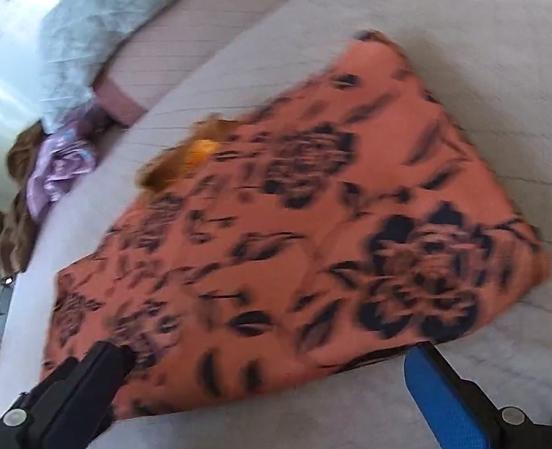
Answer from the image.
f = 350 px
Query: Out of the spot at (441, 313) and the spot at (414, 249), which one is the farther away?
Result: The spot at (414, 249).
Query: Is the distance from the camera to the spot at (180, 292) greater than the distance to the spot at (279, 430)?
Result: Yes.
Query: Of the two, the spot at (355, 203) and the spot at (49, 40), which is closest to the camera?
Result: The spot at (355, 203).
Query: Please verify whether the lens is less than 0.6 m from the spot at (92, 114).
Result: No.
